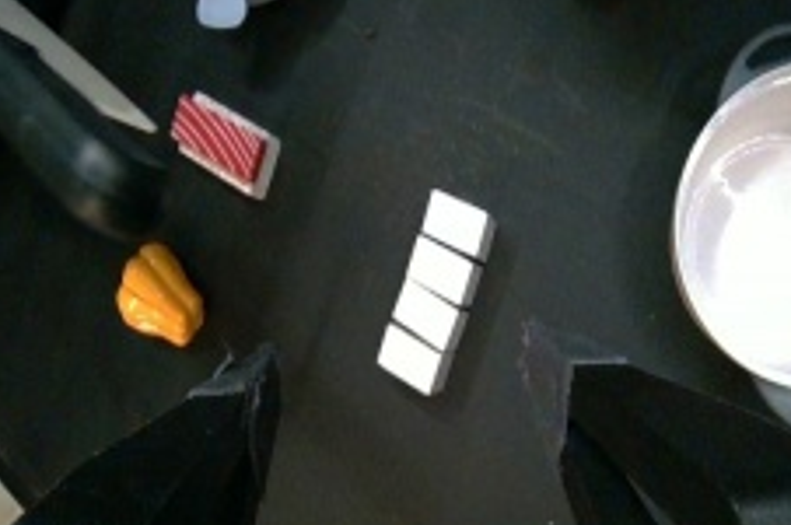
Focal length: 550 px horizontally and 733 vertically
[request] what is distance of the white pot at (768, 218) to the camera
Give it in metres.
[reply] 0.326
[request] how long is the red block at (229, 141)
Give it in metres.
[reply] 0.096
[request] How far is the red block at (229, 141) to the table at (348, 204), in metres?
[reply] 0.108
